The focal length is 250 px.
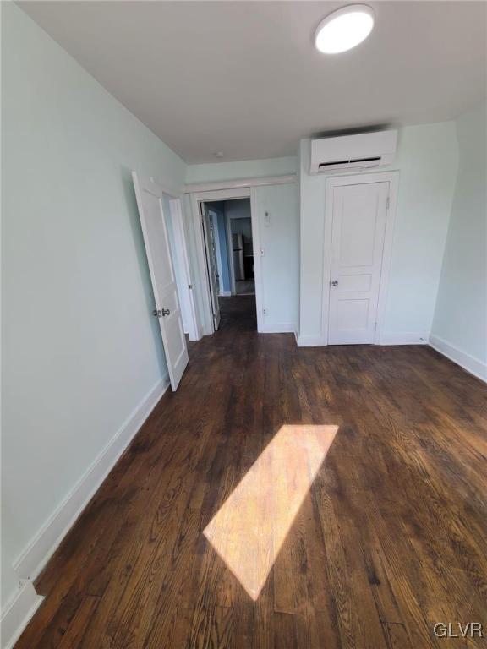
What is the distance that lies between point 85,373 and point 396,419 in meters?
2.31

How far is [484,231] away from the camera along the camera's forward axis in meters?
2.42

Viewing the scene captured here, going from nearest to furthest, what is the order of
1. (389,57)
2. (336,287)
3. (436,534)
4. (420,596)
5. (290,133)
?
(420,596), (436,534), (389,57), (290,133), (336,287)

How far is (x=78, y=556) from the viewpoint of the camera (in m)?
1.27

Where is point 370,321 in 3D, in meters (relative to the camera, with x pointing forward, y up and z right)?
(3.34, 0.04, 1.67)

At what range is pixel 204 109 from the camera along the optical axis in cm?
207

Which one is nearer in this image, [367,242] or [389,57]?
[389,57]

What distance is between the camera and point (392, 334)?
335 centimetres

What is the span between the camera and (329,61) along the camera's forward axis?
62.4 inches

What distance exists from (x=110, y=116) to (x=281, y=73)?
123 centimetres

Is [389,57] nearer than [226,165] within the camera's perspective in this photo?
Yes

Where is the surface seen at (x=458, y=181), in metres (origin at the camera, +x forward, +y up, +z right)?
(2.71, 1.53, 2.30)

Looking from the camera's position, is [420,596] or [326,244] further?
[326,244]

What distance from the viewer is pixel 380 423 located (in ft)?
6.61

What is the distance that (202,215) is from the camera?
3.84 metres

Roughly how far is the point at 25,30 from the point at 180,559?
262 cm

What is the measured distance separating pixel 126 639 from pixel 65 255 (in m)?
1.76

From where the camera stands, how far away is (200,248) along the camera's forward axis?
3.88 metres

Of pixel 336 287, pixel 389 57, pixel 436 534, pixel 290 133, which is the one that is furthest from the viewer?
pixel 336 287

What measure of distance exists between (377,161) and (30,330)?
326 cm

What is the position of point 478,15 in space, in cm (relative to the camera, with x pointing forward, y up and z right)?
(132, 161, 123)

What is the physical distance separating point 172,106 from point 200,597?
3.08 meters

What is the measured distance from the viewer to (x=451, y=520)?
51.9 inches
